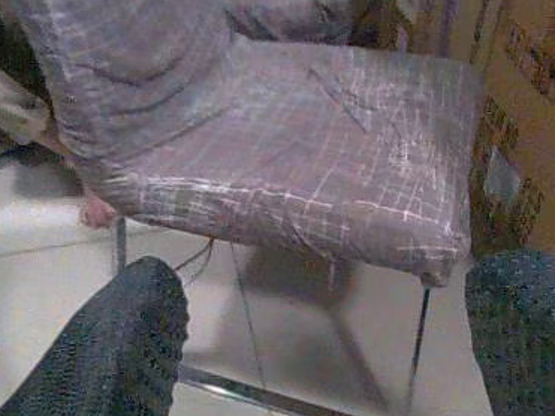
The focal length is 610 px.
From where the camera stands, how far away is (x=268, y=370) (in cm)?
99.3

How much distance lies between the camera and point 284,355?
3.315 ft

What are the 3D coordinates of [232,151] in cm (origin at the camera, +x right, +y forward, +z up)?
(-5.3, 73.7, 6.7)

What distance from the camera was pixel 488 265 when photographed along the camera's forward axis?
9.4 cm

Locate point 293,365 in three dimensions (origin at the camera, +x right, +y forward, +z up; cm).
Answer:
(2.8, 99.7, -26.1)

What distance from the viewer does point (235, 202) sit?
0.683 m

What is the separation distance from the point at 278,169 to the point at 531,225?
0.466 meters

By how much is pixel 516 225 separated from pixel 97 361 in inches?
39.59

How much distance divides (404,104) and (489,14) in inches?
12.96

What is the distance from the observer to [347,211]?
2.149 feet

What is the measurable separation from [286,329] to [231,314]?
102mm

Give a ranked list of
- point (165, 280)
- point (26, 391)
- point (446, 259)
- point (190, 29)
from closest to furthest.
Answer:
1. point (26, 391)
2. point (165, 280)
3. point (446, 259)
4. point (190, 29)

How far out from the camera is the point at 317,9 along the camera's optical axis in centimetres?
103.5

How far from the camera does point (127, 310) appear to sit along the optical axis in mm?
80

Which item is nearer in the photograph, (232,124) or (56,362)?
(56,362)

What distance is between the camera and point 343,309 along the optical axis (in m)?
1.074

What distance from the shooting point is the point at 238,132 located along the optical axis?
0.766 meters

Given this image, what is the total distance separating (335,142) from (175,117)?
20.8 centimetres

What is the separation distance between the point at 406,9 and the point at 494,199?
577mm

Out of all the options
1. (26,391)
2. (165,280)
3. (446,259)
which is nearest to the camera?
(26,391)

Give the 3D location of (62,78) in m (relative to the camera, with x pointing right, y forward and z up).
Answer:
(-0.225, 0.644, 0.135)

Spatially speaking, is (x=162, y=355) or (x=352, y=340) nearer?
(x=162, y=355)

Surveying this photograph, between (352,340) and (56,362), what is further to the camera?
(352,340)
